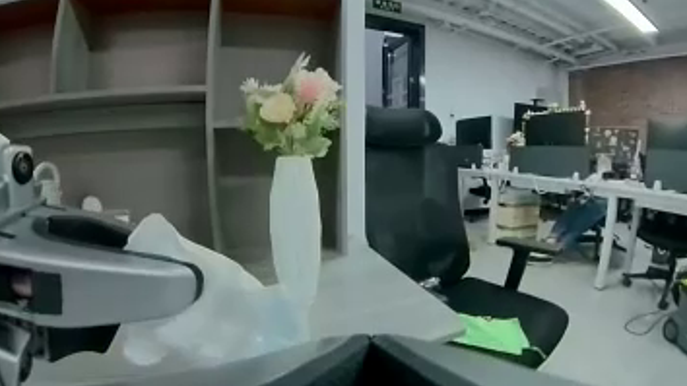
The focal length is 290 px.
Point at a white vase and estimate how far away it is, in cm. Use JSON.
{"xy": [295, 196], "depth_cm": 39.0}
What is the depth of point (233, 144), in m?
0.61
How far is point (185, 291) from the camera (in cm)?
11.9
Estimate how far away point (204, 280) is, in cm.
12.8
